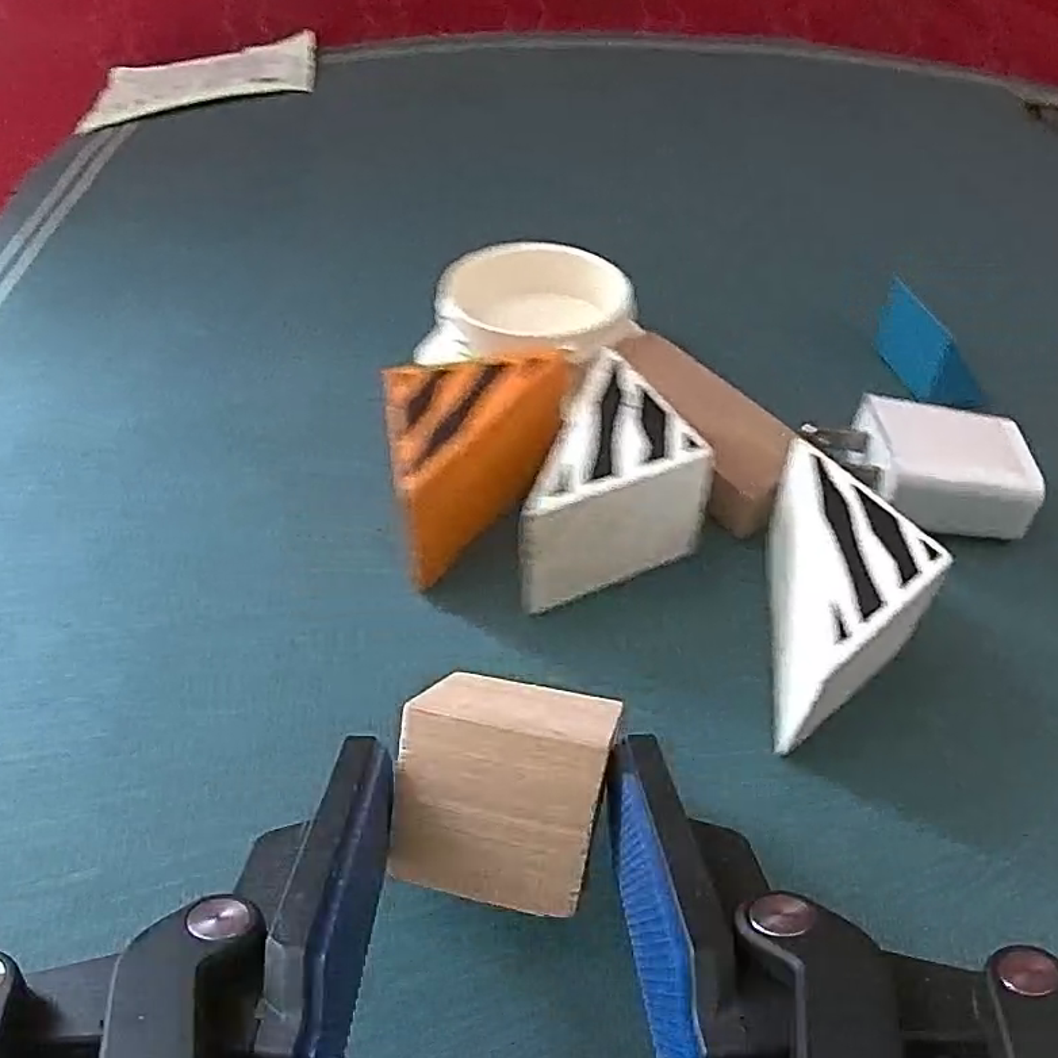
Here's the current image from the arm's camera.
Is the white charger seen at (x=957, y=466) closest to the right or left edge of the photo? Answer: Right
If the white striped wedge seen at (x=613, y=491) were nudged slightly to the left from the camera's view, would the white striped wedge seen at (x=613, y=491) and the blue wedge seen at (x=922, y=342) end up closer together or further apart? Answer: Further apart
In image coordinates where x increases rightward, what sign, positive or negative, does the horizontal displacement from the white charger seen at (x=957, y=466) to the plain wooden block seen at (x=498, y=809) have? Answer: Negative
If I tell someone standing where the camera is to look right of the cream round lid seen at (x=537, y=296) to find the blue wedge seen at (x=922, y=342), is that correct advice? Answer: Yes
